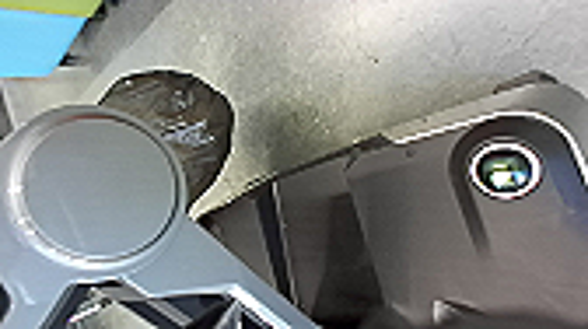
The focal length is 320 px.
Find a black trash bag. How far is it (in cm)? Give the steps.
Position in the image: (162, 96)
Opposite edges: (140, 74), (222, 166)
Apparent span = sqrt((222 - 140)^2 + (166 - 74)^2) = 123 px
True span ≈ 21.5 cm
Depth = focal length * true span / apparent span = 320 * 21.5 / 123 = 55.9 cm
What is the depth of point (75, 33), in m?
1.22
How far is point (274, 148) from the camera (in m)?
0.84
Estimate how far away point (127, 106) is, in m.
0.55
